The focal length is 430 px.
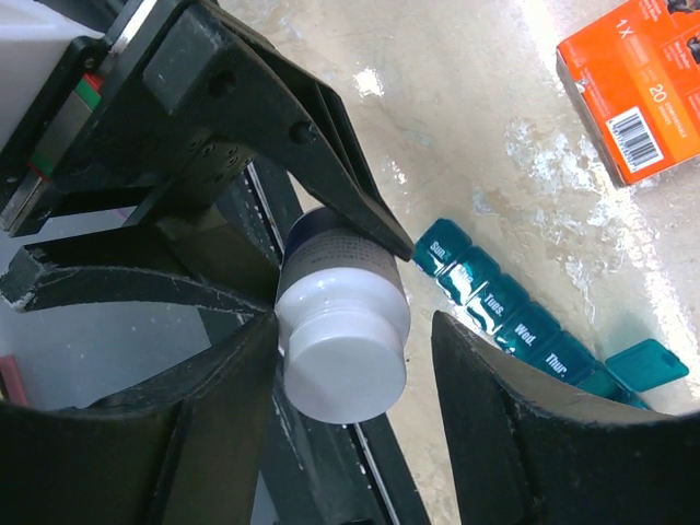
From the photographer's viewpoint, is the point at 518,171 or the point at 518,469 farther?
the point at 518,171

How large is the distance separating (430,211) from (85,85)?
26.5 cm

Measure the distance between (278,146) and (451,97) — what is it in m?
0.231

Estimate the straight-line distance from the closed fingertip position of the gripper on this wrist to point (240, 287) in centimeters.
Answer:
5.2

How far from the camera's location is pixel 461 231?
309 mm

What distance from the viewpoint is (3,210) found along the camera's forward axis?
0.120 meters

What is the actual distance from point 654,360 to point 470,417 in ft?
0.698

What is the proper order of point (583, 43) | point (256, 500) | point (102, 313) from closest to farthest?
point (583, 43)
point (256, 500)
point (102, 313)

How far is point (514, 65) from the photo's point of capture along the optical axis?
0.979 ft

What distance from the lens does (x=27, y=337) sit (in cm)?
56.5

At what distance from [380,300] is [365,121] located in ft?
0.790

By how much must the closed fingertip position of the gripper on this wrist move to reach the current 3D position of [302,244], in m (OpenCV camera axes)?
(-0.021, -0.028, 0.023)

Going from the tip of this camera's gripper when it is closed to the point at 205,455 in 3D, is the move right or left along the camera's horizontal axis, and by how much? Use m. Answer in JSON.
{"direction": "left", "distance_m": 0.027}

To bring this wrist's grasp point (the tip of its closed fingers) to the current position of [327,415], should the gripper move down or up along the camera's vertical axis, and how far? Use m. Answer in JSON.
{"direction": "down", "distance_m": 0.030}

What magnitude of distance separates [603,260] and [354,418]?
9.04 inches

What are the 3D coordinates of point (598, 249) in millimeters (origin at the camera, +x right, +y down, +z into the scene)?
(164, -13, 291)

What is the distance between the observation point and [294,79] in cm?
14.8

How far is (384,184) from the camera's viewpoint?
347 millimetres

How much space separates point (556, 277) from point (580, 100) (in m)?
0.118

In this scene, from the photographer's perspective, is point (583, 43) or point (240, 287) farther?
point (583, 43)

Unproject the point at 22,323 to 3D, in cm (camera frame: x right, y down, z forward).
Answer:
(-44.8, 7.2, 56.6)

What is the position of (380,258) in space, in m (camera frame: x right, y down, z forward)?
(0.008, -0.004, 0.162)

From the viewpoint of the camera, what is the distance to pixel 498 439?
79 millimetres

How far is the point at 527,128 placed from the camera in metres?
0.300

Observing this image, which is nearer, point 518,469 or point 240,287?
point 518,469

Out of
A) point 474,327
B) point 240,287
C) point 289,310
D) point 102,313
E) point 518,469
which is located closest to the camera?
point 518,469

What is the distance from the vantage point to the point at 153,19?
9.2cm
